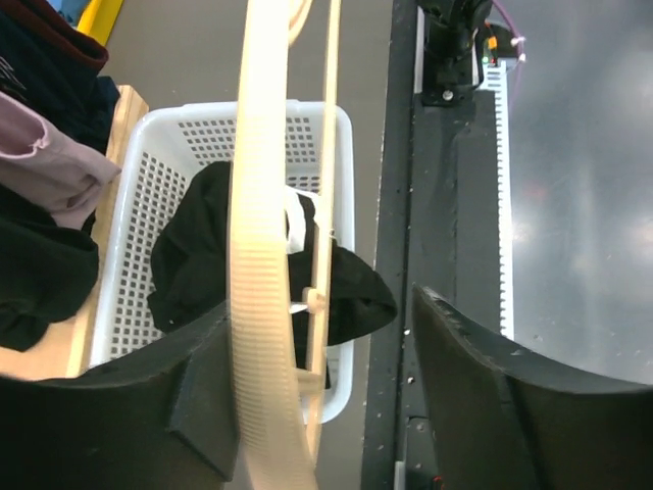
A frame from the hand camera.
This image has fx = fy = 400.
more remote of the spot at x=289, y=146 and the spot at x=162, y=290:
the spot at x=289, y=146
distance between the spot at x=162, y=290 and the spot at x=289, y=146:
232 mm
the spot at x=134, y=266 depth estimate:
458 mm
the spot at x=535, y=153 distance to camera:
532 mm
